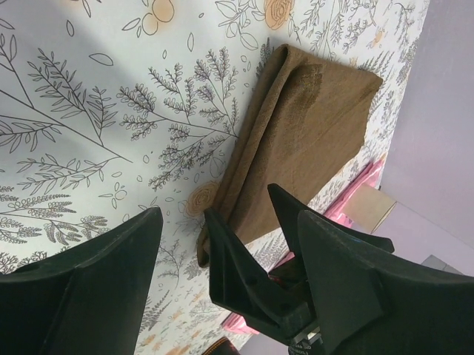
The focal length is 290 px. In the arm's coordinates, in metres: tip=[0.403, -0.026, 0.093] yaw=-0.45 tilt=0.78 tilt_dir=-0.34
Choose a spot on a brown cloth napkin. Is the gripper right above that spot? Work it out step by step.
Brown cloth napkin: pixel (304, 129)
Where the gripper would land: (149, 149)
Gap right in the picture ≈ 0.165 m
Gap up in the picture ≈ -0.060 m (measured in the arm's xy plane; from this camera angle, the point appears above the landing spot)
Picture right, in the arm's axes = (cos(yaw), sin(yaw)) = (cos(-0.45), sin(-0.45)) = (0.900, -0.435)
Picture up, in the arm's axes = (-sin(yaw), cos(yaw)) = (0.435, 0.900)
Move = gap right * picture right + gap up * picture up = 0.165 * (0.900, -0.435) + (-0.060) * (0.435, 0.900) = (0.122, -0.126) m
Goal = tip + move = (0.403, -0.026) + (0.122, -0.126) = (0.525, -0.152) m
Length of the move = sqrt(0.122^2 + (-0.126)^2) = 0.175 m
Lined up (within 0.02 m)? 0.175 >= 0.02, so no
